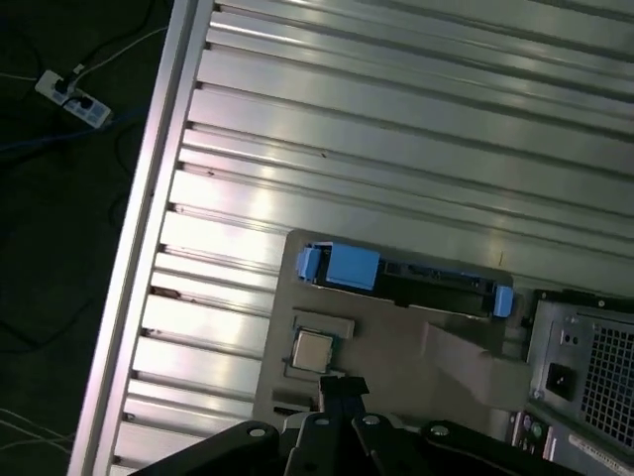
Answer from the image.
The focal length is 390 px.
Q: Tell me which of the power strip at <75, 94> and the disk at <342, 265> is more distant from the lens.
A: It would be the power strip.
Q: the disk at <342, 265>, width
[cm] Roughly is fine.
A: Probably around 3 centimeters.
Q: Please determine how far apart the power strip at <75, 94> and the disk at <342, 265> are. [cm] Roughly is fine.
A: Just about 129 centimeters.
